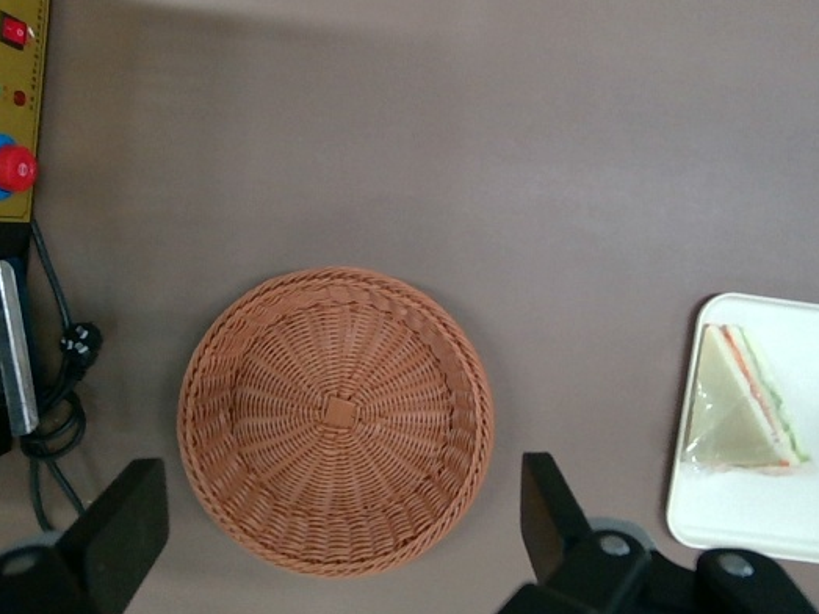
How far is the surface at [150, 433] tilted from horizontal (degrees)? roughly 0 deg
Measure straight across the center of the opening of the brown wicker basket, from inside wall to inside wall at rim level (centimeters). roughly 27.4 centimetres
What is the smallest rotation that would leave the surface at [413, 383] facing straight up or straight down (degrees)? roughly 2 deg
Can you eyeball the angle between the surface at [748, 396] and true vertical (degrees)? roughly 90 deg
